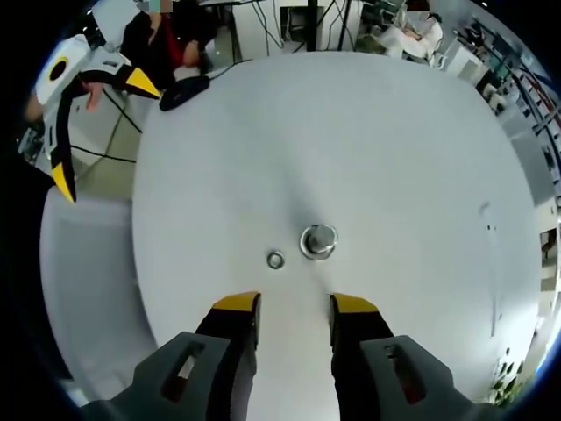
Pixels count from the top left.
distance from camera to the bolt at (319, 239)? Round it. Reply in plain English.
In camera coordinates, the bolt at (319, 239) has a depth of 13 centimeters.
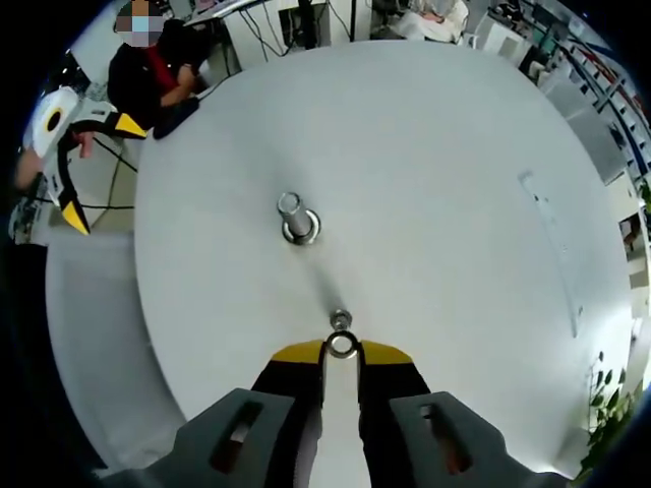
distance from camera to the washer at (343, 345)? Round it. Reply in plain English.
In camera coordinates, the washer at (343, 345) has a depth of 12 centimeters.
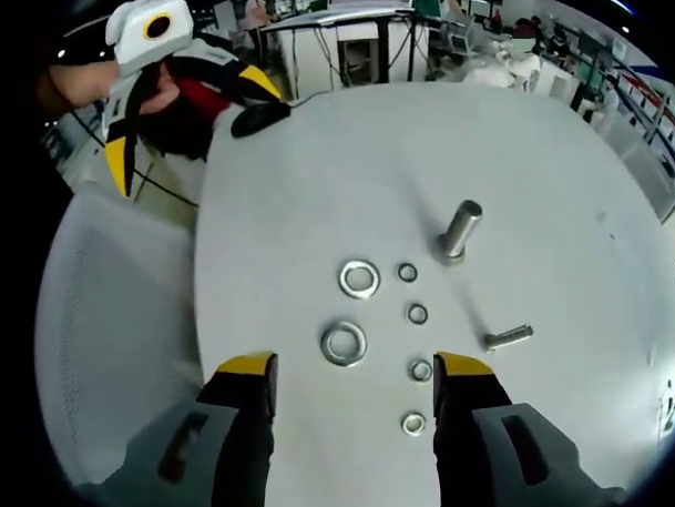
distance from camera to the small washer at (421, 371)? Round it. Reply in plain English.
In camera coordinates, the small washer at (421, 371) has a depth of 16 centimeters.
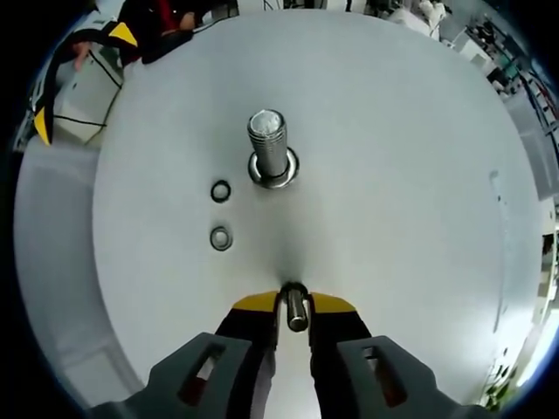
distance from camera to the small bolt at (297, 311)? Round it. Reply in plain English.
In camera coordinates, the small bolt at (297, 311) has a depth of 9 centimeters.
